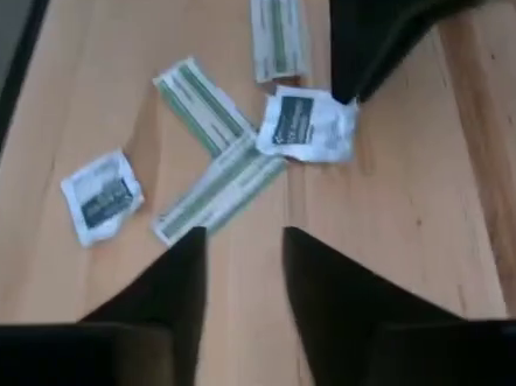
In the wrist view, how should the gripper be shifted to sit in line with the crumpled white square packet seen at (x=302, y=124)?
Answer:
4.4 cm right and 0.4 cm up.
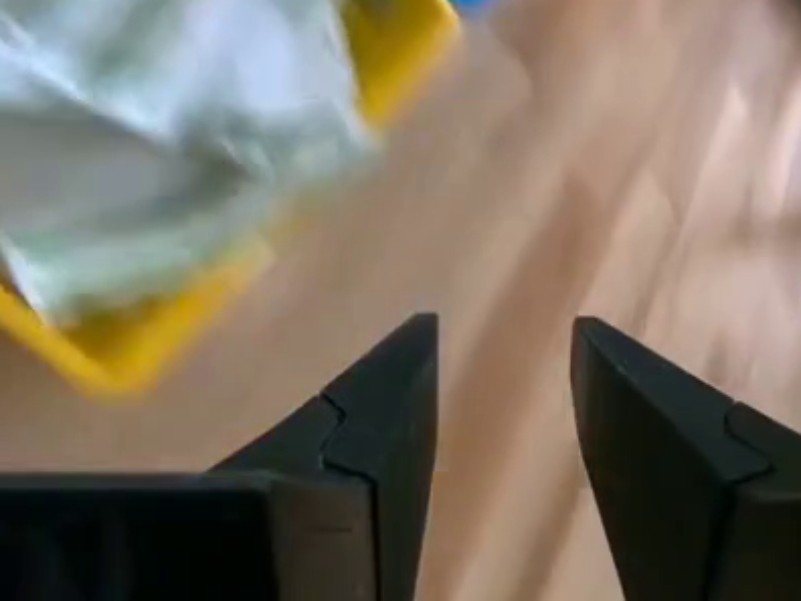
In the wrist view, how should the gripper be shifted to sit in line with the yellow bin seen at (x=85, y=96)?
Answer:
8.8 cm left and 3.7 cm up.
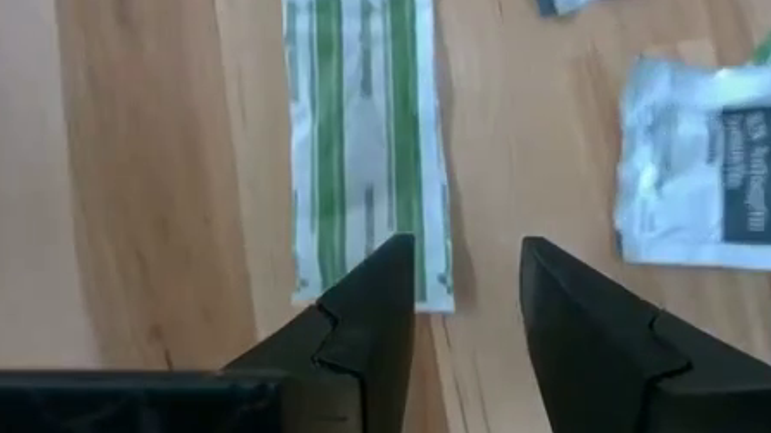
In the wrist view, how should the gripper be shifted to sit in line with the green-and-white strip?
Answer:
2.7 cm left and 1.5 cm up.
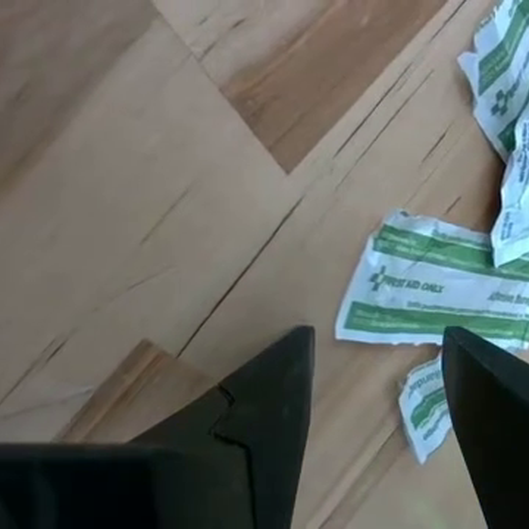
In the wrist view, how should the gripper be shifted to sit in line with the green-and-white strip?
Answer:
2.7 cm right and 0.2 cm up.
